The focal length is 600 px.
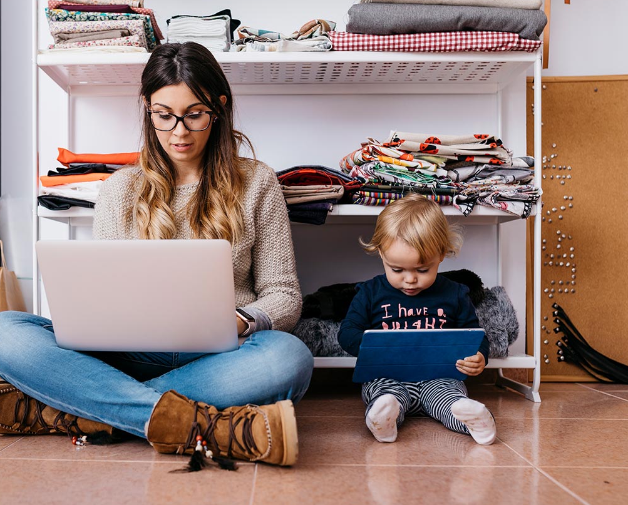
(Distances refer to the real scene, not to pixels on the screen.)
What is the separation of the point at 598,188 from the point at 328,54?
1.05m

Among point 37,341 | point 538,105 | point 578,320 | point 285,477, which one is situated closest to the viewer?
point 285,477

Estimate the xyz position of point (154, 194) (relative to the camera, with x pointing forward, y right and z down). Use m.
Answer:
(1.40, -0.38, -0.14)

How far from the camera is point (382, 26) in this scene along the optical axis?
1.63m

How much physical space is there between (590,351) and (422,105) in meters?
1.00

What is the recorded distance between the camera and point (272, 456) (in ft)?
3.29

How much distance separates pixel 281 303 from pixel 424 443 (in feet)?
1.38

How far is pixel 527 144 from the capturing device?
2054mm

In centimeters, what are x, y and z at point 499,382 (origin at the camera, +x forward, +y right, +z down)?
(197, 61, 43)

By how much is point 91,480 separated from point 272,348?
1.27 ft

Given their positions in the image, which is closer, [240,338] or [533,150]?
[240,338]

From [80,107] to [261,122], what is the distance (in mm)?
611

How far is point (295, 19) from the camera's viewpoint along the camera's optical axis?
2.00 metres

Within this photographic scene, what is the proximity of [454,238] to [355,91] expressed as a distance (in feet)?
2.14

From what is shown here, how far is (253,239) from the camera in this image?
4.68ft

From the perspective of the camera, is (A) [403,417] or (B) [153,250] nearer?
(B) [153,250]

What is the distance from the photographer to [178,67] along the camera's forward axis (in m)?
1.35

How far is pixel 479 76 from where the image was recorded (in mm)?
1905

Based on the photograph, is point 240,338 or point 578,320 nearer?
point 240,338

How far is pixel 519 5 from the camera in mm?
1654

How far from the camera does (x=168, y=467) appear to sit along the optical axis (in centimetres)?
102

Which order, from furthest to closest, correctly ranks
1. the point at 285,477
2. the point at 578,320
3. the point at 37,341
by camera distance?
the point at 578,320 → the point at 37,341 → the point at 285,477

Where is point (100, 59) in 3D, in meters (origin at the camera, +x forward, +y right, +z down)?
(1.65, -0.59, -0.54)
